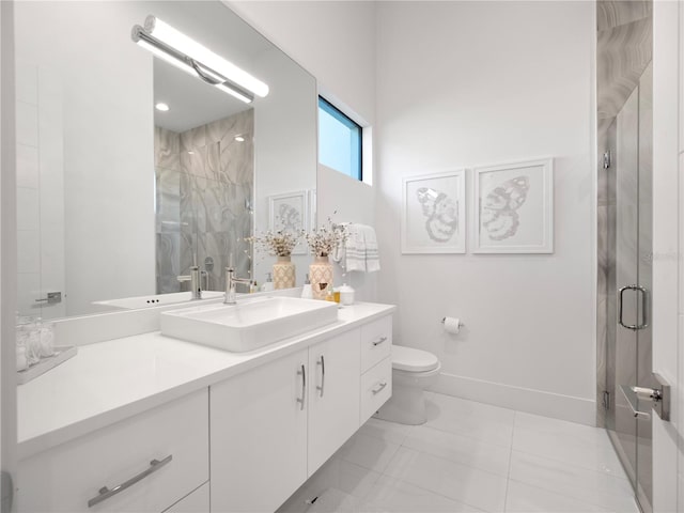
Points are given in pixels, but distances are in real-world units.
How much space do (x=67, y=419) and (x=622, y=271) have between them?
2.23 metres

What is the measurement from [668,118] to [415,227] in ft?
6.34

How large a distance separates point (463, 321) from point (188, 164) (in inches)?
83.0

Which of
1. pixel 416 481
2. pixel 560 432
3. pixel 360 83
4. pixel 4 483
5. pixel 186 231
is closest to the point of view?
pixel 4 483

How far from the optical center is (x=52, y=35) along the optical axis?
3.13 feet

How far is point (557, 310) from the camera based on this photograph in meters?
2.13

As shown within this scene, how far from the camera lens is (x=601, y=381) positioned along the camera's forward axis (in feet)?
6.60

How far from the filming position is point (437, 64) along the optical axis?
2518 mm

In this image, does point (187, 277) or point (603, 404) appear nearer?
point (187, 277)

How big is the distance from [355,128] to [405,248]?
43.9 inches

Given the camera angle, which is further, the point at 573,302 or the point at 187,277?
the point at 573,302

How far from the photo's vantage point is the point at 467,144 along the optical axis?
7.88ft

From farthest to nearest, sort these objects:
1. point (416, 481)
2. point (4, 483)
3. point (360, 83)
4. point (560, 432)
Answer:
point (360, 83) > point (560, 432) > point (416, 481) > point (4, 483)

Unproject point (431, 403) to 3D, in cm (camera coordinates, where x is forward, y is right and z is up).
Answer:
(236, 67, -110)

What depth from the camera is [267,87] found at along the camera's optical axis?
1693mm

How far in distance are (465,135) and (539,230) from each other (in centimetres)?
89

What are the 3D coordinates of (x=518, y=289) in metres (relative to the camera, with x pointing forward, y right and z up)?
(2.24, 1.25, -0.23)

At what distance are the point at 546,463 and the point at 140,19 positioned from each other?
109 inches

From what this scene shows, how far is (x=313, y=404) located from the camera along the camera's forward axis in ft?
3.77

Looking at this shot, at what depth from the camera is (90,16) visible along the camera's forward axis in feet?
3.38

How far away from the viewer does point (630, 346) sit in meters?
1.48

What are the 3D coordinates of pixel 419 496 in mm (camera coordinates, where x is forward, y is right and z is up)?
(1467, 359, -1113)

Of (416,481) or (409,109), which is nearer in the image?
(416,481)
